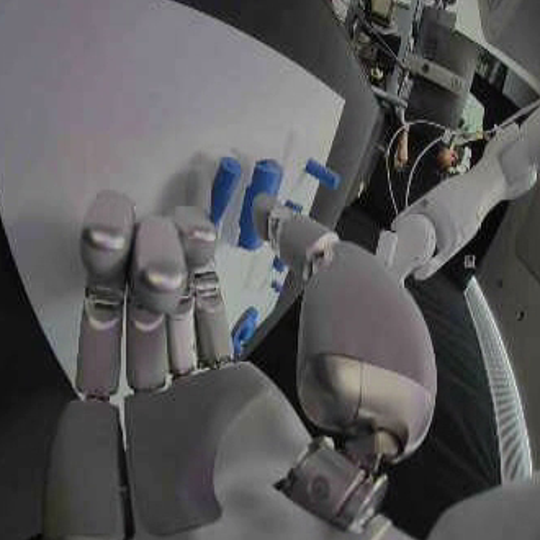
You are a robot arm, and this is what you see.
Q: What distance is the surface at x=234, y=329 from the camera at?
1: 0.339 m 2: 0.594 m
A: 1: 0.339 m
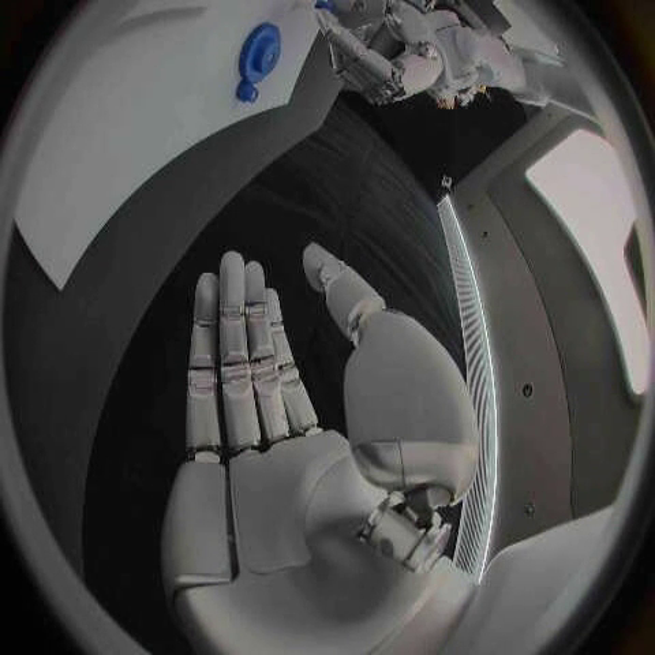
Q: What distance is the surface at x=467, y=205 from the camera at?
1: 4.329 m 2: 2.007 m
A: 2: 2.007 m
